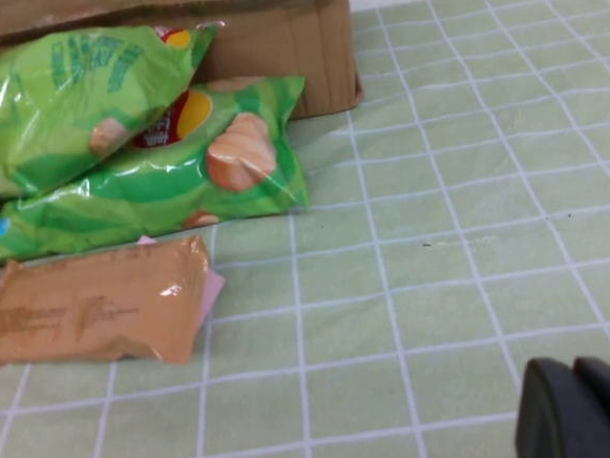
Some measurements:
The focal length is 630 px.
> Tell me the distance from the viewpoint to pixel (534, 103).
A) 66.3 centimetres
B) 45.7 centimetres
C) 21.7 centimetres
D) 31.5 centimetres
B)
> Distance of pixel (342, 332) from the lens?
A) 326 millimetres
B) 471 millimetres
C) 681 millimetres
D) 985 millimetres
A)
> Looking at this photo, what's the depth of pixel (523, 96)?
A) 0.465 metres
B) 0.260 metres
A)
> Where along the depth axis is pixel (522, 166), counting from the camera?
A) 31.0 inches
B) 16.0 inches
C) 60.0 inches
B)
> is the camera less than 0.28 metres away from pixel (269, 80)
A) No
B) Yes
A)
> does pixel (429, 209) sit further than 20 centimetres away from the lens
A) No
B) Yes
B)
